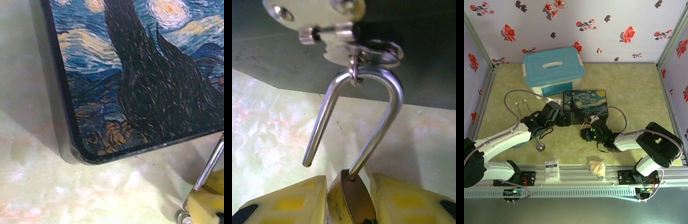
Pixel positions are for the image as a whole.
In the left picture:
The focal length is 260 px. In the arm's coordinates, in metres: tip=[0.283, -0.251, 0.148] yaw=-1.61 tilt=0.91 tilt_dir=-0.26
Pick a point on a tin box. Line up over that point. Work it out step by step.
Tin box: pixel (156, 56)
Where the gripper would land: (62, 174)
Gap right in the picture ≈ 0.045 m
Gap up in the picture ≈ 0.072 m
Picture right, in the arm's axes = (cos(yaw), sin(yaw)) = (cos(-1.61), sin(-1.61)) = (-0.039, -0.999)
Picture up, in the arm's axes = (-sin(yaw), cos(yaw)) = (0.999, -0.039)
Move = gap right × picture right + gap up × picture up = 0.045 × (-0.039, -0.999) + 0.072 × (0.999, -0.039) = (0.070, -0.048) m
Goal = tip + move = (0.283, -0.251) + (0.070, -0.048) = (0.353, -0.299) m
Length of the move = √(0.070² + (-0.048)²) = 0.085 m
Lined up to begin with (within 0.02 m)? 0.085 ≥ 0.02, so no
